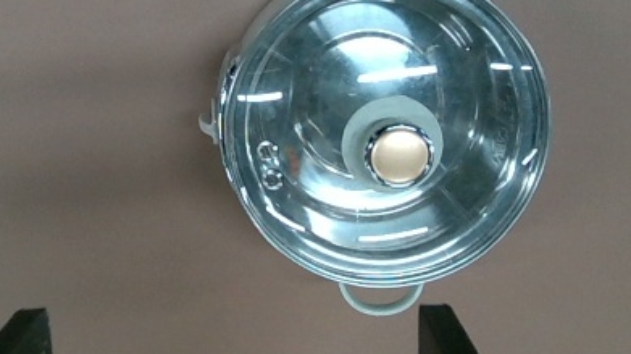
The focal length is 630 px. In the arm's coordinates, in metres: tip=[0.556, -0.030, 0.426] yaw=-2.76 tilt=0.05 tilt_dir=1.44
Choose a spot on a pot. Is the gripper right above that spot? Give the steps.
Pot: at (378, 120)
Where the gripper would land: (269, 94)
Error right in the picture ≈ 0.076 m
Error up in the picture ≈ -0.004 m
Picture right, in the arm's axes = (cos(yaw), sin(yaw)) = (cos(-2.76), sin(-2.76)) = (-0.928, -0.372)
Picture up, in the arm's axes = (-sin(yaw), cos(yaw)) = (0.372, -0.928)
Move = error right × picture right + error up × picture up = 0.076 × (-0.928, -0.372) + (-0.004) × (0.372, -0.928) = (-0.072, -0.025) m
Goal = tip + move = (0.556, -0.030) + (-0.072, -0.025) = (0.484, -0.055) m
Distance to move = √((-0.072)² + (-0.025)²) = 0.076 m
Lined up (within 0.02 m)? 0.076 ≥ 0.02, so no
